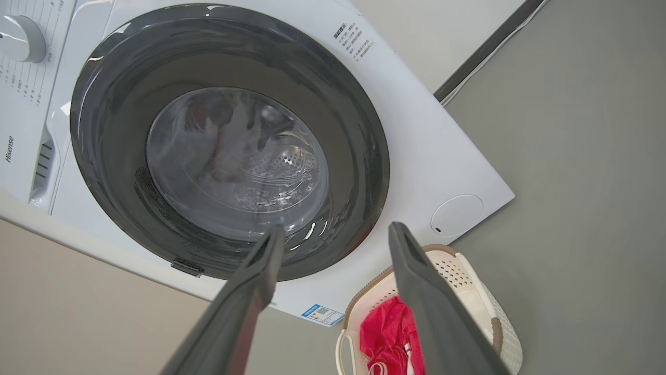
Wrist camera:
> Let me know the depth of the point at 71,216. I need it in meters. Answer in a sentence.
Along the camera's viewing axis, the point at 71,216 is 0.508 m out.
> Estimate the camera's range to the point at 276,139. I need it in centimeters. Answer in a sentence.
In camera coordinates, the point at 276,139 has a depth of 46.3 cm.
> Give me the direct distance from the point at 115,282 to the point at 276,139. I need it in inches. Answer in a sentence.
The distance separating the point at 115,282 and the point at 276,139 is roughly 61.3 in.
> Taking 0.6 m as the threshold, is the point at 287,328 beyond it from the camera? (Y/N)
Y
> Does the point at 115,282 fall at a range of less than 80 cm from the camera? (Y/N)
N
